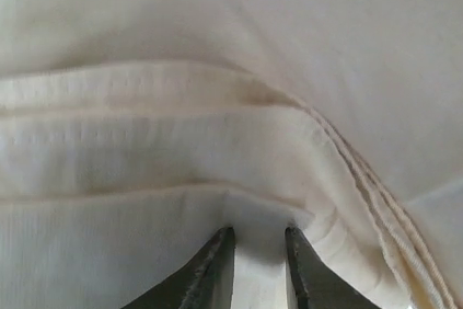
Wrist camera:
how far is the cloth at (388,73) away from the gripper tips 81 mm
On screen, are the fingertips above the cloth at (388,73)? no
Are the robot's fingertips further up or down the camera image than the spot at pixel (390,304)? up
